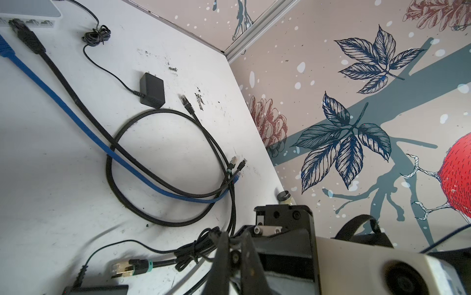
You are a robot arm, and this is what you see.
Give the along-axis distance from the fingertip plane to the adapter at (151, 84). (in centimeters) 25.0 cm ahead.
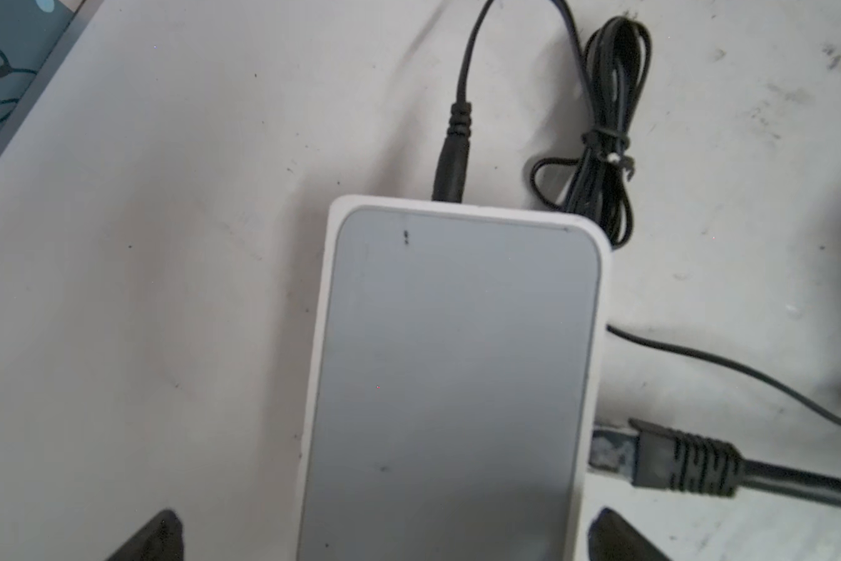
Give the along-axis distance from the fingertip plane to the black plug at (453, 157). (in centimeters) 5.4 cm ahead.
